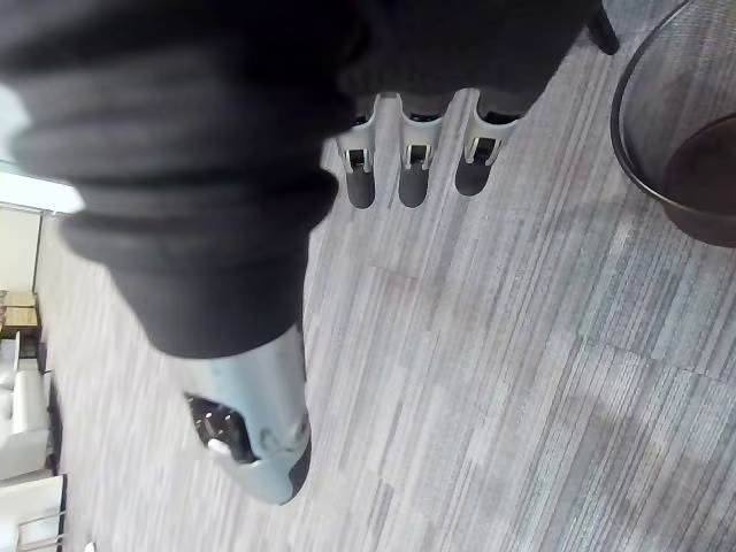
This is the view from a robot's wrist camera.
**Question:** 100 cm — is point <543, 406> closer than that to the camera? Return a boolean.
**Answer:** True

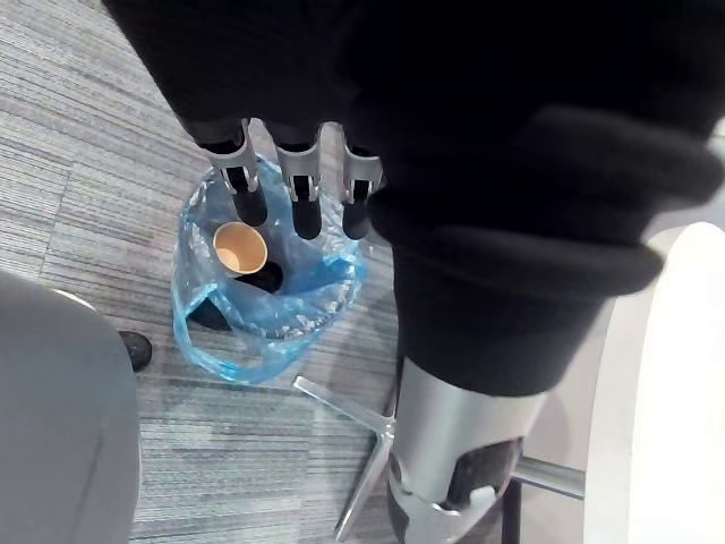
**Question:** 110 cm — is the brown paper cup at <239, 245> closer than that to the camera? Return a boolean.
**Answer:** True

